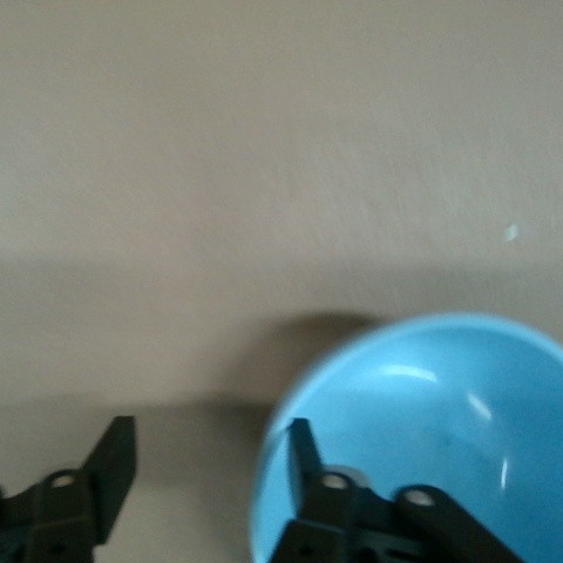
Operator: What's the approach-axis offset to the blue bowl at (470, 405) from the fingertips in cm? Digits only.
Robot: 3.0
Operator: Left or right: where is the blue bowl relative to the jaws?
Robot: right
